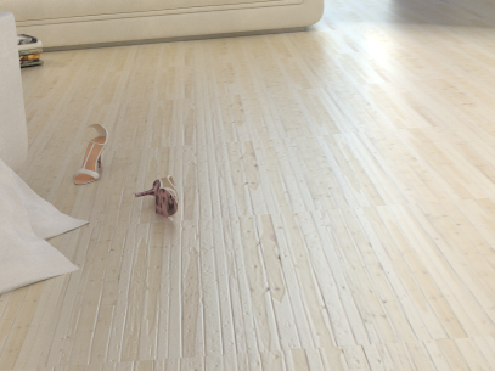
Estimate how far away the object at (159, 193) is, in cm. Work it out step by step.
Endpoints: (140, 196), (170, 176)
Real span ~ 10.5 cm
Span in the image = sqrt((170 - 140)**2 + (196 - 176)**2) = 36 px
Focal length ~ 1080 px
Distance from the camera = focal length * real span / span in the image = 1080 * 10.5 / 36 = 315.0 cm
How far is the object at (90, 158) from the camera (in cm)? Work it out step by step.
Endpoints: (100, 124), (82, 184)
Real span ~ 20.9 cm
Span in the image = sqrt((100 - 82)**2 + (184 - 124)**2) = 63 px
Distance from the camera = focal length * real span / span in the image = 1080 * 20.9 / 63 = 358.3 cm
